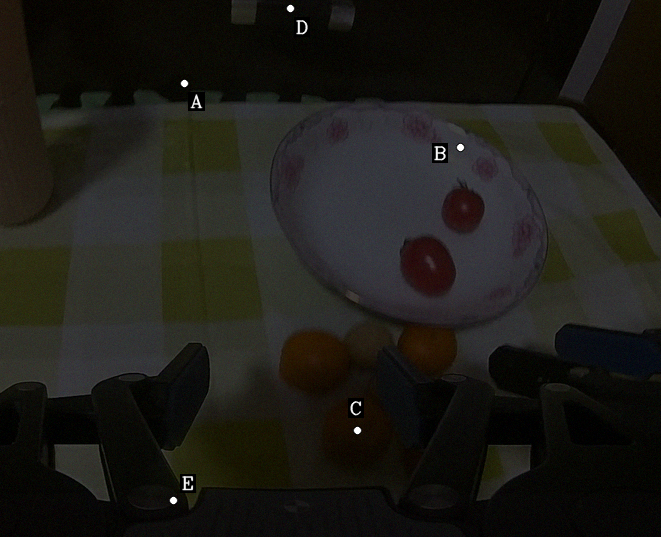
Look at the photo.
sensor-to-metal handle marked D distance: 293 millimetres
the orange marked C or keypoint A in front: the orange marked C
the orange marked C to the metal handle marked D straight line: 268 millimetres
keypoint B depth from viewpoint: 333 millimetres
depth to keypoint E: 61 millimetres
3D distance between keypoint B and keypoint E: 320 millimetres
